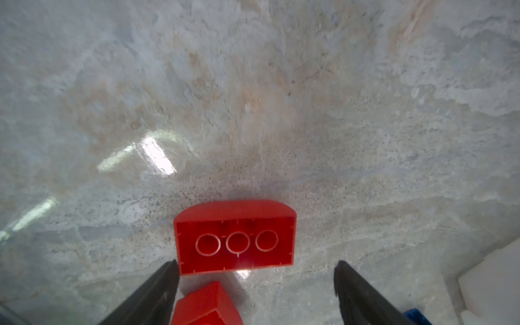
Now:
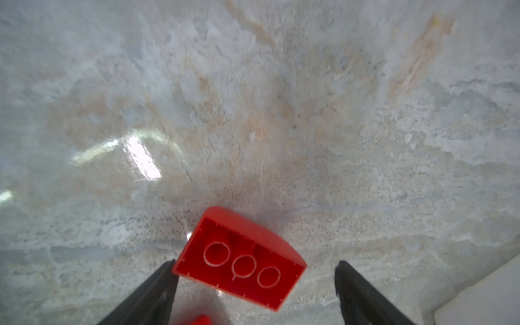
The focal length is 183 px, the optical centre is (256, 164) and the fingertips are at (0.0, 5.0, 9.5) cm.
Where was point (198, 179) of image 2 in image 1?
[199, 155]
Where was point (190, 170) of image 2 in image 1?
[191, 147]
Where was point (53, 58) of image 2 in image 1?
[56, 52]
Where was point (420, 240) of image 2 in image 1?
[437, 202]
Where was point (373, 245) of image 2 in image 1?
[385, 210]
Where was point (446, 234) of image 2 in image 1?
[467, 194]
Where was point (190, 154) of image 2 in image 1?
[189, 132]
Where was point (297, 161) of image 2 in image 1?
[295, 129]
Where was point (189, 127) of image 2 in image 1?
[186, 105]
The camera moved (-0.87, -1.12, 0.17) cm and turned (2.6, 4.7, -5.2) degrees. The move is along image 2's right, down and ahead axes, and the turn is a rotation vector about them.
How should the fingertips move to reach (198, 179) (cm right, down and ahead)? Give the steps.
Same point in image 1: (199, 155)
Lens distortion: small, but non-square pixels can throw off triangulation
Depth: about 10.1 cm
Right of the camera = (x - centre x) * depth / focal length = (198 - 256) * 10.1 / 183 = -3.2 cm
Down from the camera = (y - centre y) * depth / focal length = (179 - 164) * 10.1 / 183 = 0.8 cm
Offset = (right, down, depth) - fingertips = (-3.2, 0.8, 10.1) - (0.0, 5.0, 9.5) = (-3.2, -4.2, 0.6) cm
Between the fingers? no
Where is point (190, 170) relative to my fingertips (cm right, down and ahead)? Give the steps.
Same point in image 1: (191, 147)
Lens distortion: small
Corrected for the turn = (191, 147) rotated by (-2.6, -4.7, 5.2) degrees = (175, 148)
Shift in y = 148 - 170 = -22 px
Pixels from centre = 148 - 164 = -16 px
Depth = (focal length * move down - pixels from centre * move ahead) / shift = (183 * (-1.12) - (-16) * 0.17) / (-22) = (-204.96 - (-2.72)) / (-22) = -202.24 / (-22) = 9.2 cm
Right of the camera = (x - centre x) * depth / focal length = (190 - 256) * 9.2 / 183 = -3.3 cm
Down from the camera = (y - centre y) * depth / focal length = (170 - 164) * 9.2 / 183 = 0.3 cm
Offset = (right, down, depth) - fingertips = (-3.3, 0.3, 9.2) - (0.0, 5.0, 9.5) = (-3.3, -4.7, -0.3) cm
Between the fingers? no
